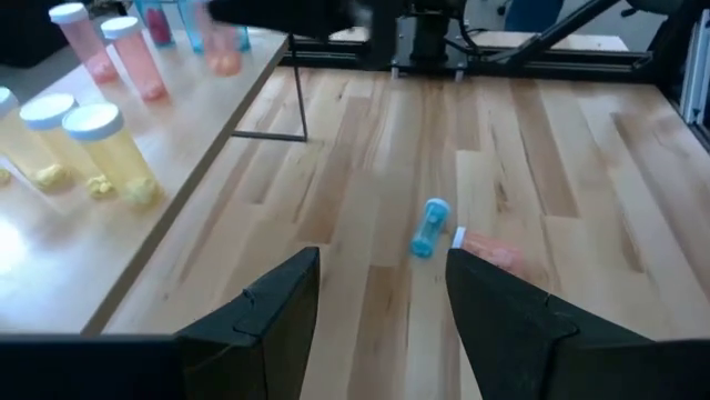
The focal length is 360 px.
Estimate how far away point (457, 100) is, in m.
0.557
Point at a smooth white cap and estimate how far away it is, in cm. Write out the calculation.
Location: (119, 27)
Endpoints: (103, 32), (138, 21)
Span in pixels = √((138 − 103)² + (32 − 21)²) = 37 px
True span ≈ 2.6 cm
Depth = focal length × true span ÷ span in pixels = 360 × 2.6 ÷ 37 = 25.3 cm
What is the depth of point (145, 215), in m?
0.220
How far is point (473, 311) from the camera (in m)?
0.088
